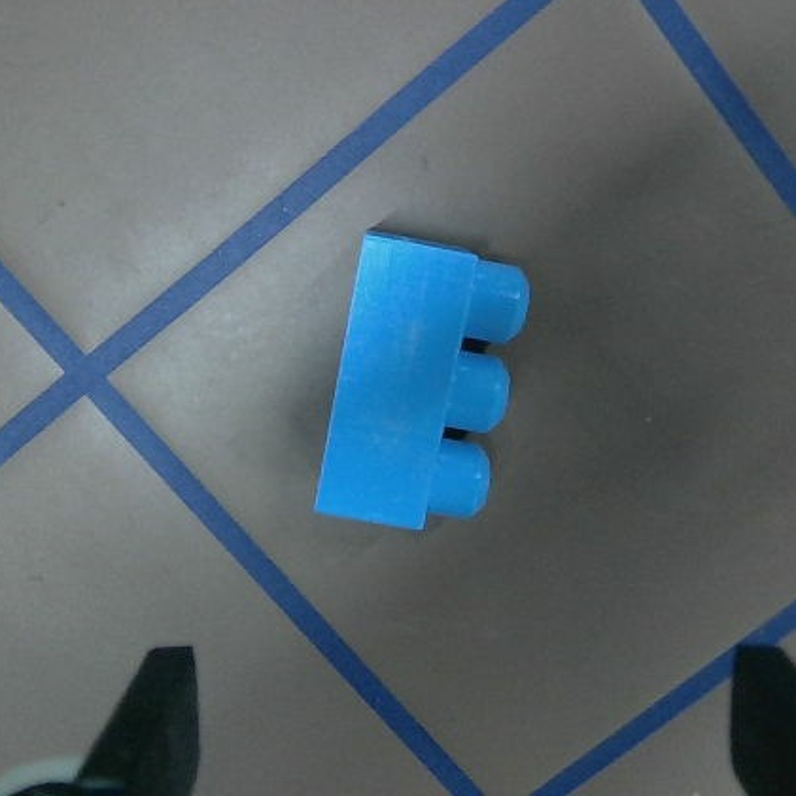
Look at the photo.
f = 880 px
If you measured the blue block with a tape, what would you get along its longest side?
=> 9.4 centimetres, roughly.
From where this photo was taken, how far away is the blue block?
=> About 28.1 centimetres from the camera.
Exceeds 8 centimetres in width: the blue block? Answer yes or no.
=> no
